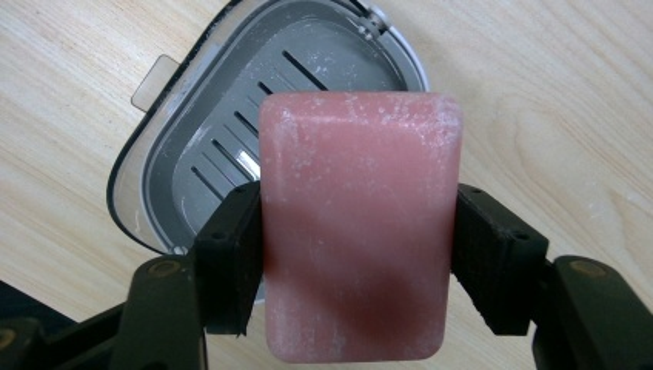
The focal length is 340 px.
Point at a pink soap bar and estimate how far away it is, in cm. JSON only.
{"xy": [361, 148], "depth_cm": 7.7}
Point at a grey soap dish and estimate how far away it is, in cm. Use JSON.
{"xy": [282, 45], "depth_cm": 13.8}
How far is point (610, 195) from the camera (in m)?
0.180
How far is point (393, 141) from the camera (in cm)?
7.6
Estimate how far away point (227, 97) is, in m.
0.145
